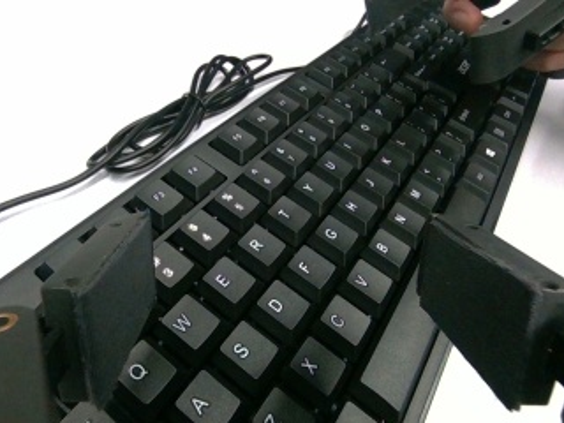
Q: Okay, how far behind the spot at pixel x=113, y=406 does the spot at pixel x=547, y=111 sit? (Unit: centimetres)
A: approx. 18.6cm
Q: Which is closer to where the photo was taken from, the spot at pixel x=452, y=251 or the spot at pixel x=99, y=159?
A: the spot at pixel x=452, y=251
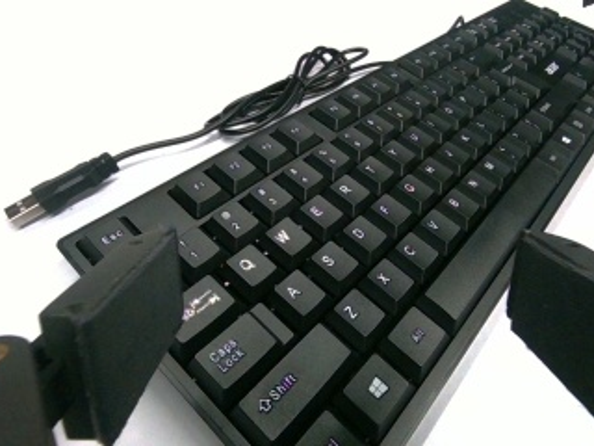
Q: Which is closer to where the photo was taken from, the spot at pixel x=565, y=372 or the spot at pixel x=401, y=370?
A: the spot at pixel x=565, y=372
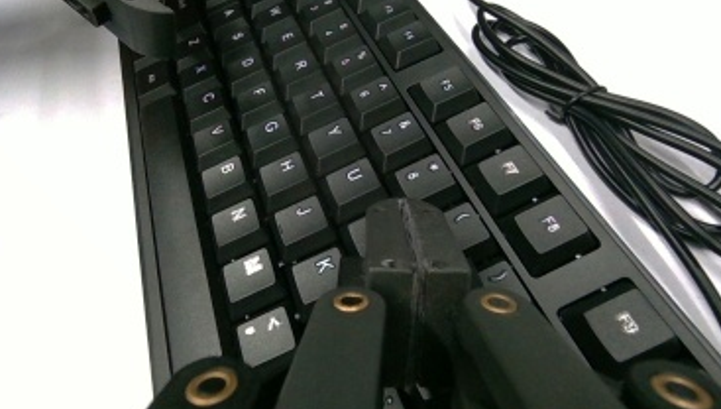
Q: Which is closer to where the photo was taken from, the spot at pixel x=613, y=335 or the spot at pixel x=297, y=325?
A: the spot at pixel x=613, y=335
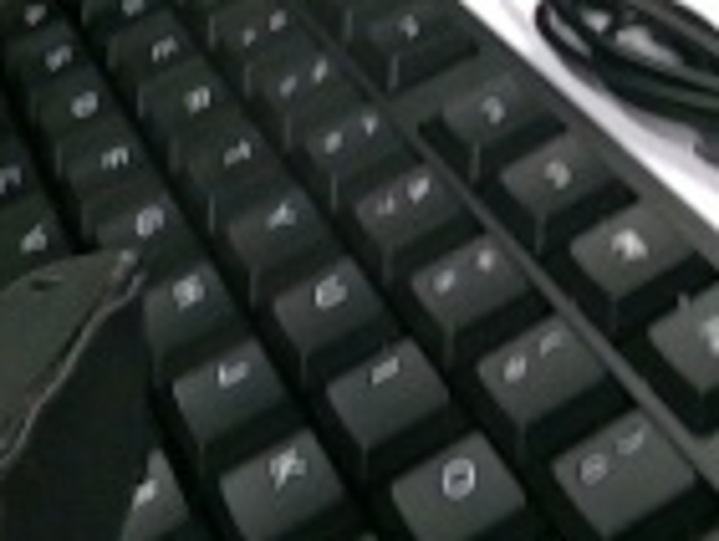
Q: Which is closer to where the photo was taken from, the spot at pixel x=655, y=216 or the spot at pixel x=237, y=94?
A: the spot at pixel x=655, y=216
